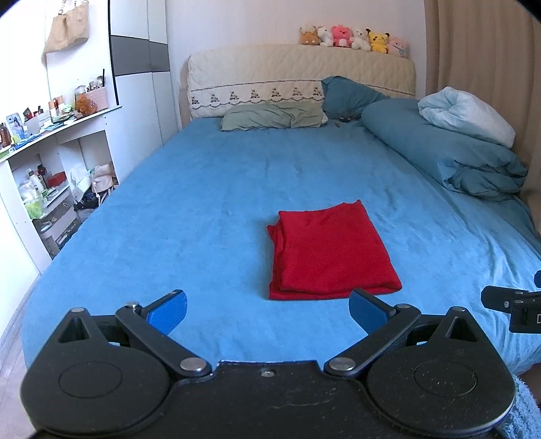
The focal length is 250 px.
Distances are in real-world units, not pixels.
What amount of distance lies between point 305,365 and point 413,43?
7.452ft

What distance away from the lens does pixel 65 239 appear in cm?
95.1

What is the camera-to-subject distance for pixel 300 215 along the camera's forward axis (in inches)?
22.37

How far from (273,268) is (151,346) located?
39.1cm

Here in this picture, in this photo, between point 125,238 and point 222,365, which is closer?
point 222,365

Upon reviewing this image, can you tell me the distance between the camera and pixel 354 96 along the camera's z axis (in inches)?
57.91

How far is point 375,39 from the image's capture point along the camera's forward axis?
54.06 inches

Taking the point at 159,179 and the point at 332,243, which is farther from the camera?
the point at 159,179

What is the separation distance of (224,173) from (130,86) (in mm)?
903

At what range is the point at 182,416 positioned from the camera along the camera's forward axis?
0.041 m

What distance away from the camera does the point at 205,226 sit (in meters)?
0.584

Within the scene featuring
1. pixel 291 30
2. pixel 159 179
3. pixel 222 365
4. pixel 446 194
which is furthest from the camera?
pixel 291 30

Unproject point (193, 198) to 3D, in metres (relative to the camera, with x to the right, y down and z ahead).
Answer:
(-0.221, -0.103, 0.701)

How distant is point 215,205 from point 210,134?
0.860 metres

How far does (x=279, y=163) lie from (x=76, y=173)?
107.0cm

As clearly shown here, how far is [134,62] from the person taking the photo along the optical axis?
3.482 feet

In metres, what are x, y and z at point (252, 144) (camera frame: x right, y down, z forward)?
(-0.083, -0.427, 1.138)

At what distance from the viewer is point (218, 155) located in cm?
102.0

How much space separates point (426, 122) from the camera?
802 millimetres

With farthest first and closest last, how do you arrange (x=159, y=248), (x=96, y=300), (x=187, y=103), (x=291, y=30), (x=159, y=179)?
(x=187, y=103)
(x=291, y=30)
(x=159, y=179)
(x=159, y=248)
(x=96, y=300)

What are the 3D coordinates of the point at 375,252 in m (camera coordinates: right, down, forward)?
(0.203, 0.035, 0.455)

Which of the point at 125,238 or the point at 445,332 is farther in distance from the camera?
the point at 125,238

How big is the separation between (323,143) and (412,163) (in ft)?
1.406
